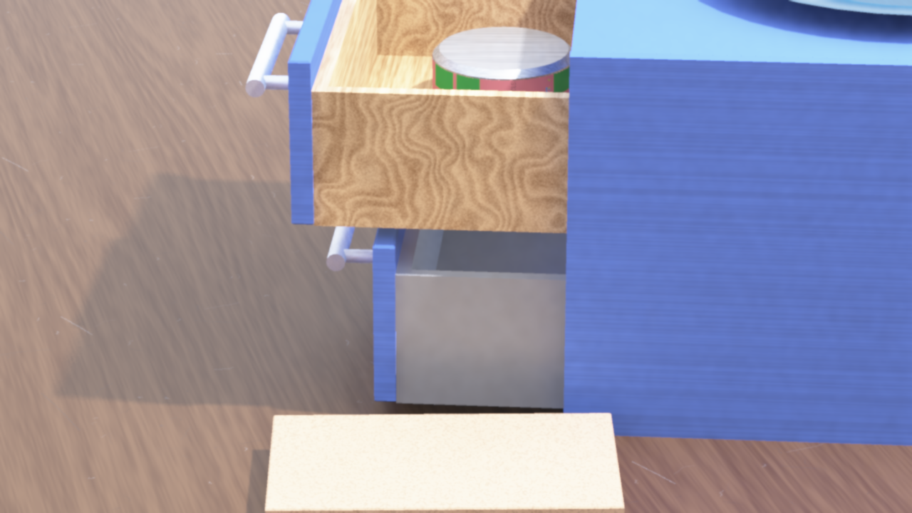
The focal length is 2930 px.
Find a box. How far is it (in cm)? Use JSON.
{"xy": [444, 464], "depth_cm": 153.3}
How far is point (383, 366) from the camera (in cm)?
161.9
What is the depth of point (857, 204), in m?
1.546
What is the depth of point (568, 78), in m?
1.728
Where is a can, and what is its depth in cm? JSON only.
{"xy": [502, 61], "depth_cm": 172.0}
